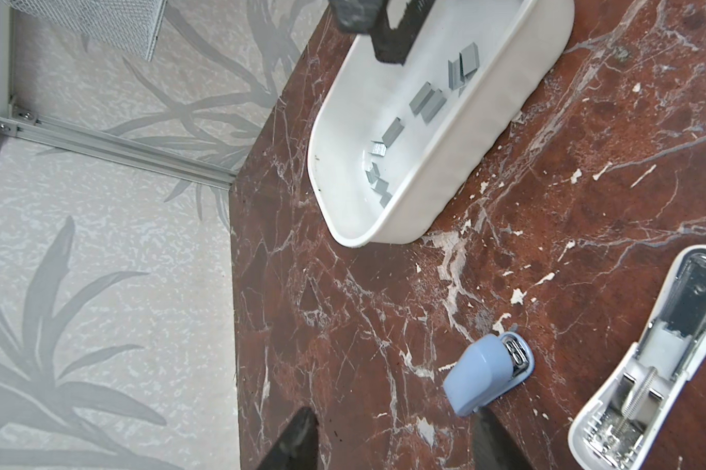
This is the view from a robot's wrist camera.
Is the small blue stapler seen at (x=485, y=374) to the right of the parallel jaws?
Yes.

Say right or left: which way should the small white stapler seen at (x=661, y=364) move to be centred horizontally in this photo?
Left.

